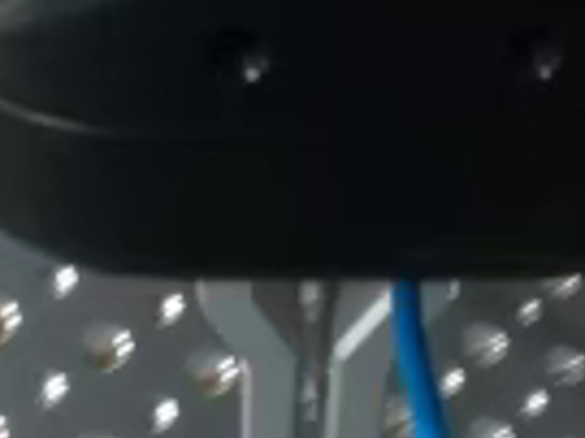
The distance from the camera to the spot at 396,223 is 9 centimeters.
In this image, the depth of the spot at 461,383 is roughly 25 centimeters.
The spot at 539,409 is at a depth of 26 centimeters.
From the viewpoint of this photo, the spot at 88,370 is 22 centimeters away.
